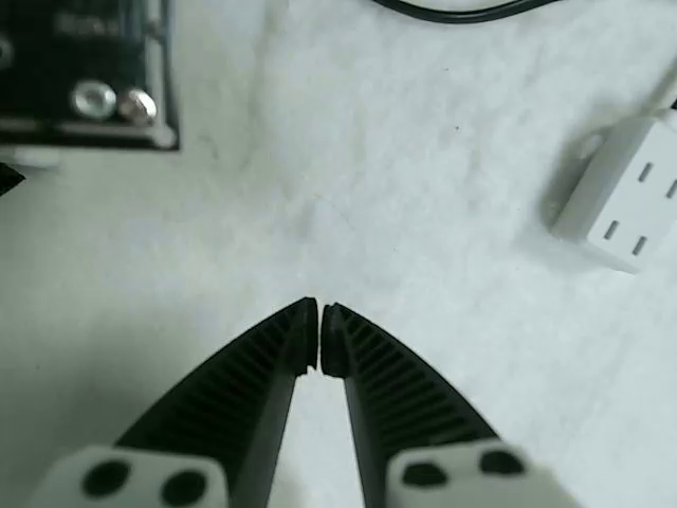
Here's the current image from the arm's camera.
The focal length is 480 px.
Please tell me the depth of point column 546, row 123 as seen from the camera. (in centimetres)
Answer:
18cm
Find how much deeper point column 526, row 446 is than point column 253, row 420 in this image. (in centimetres)
Answer:
11cm
Estimate depth: point column 135, row 360. (in centimetres)
Answer:
18cm
I'd like the distance from the camera to point column 615, row 470. (in centimetres)
Answer:
20cm
does point column 190, row 367 exceed 29cm in distance from the camera
Return a boolean.
Answer:
False
What's the z-distance of point column 31, row 461 from the camera? (in centimetres)
Answer:
19cm
Kindly provide the distance between point column 190, row 367 and point column 615, row 470. (in centimetres)
Answer:
18cm
